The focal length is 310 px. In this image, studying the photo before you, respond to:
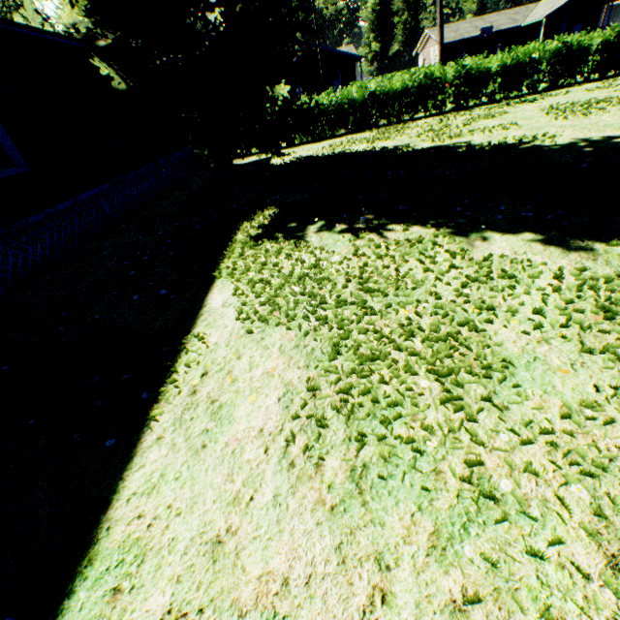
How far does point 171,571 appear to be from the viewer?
1.89 meters

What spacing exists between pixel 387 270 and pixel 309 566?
3.45 metres

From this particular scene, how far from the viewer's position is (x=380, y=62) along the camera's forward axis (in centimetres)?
6956

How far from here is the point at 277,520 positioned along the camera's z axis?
2.01m

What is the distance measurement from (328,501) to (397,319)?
1928 mm

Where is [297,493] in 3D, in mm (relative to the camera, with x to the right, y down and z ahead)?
(-83, 1257, 2123)

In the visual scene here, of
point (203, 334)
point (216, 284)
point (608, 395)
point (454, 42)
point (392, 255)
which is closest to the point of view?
point (608, 395)

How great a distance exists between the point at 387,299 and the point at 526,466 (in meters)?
2.17

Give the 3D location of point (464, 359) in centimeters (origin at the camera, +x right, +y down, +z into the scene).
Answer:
(136, 44, 272)

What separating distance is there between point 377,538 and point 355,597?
303 millimetres

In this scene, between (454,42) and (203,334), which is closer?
(203,334)

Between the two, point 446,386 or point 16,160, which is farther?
point 16,160

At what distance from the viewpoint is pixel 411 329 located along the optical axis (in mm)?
3129

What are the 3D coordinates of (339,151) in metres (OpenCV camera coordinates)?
(1.28, -6.84, 13.39)

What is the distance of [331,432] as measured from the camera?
2453mm

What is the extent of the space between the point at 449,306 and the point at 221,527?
114 inches

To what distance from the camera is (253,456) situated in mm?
2410

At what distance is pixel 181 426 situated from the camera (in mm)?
2783

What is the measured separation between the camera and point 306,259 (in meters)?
5.16

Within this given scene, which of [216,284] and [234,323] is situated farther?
[216,284]

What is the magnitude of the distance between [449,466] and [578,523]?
26.1 inches

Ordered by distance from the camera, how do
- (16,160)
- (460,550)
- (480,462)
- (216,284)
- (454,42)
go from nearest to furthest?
1. (460,550)
2. (480,462)
3. (216,284)
4. (16,160)
5. (454,42)

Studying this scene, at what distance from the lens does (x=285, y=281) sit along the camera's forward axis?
4547 mm
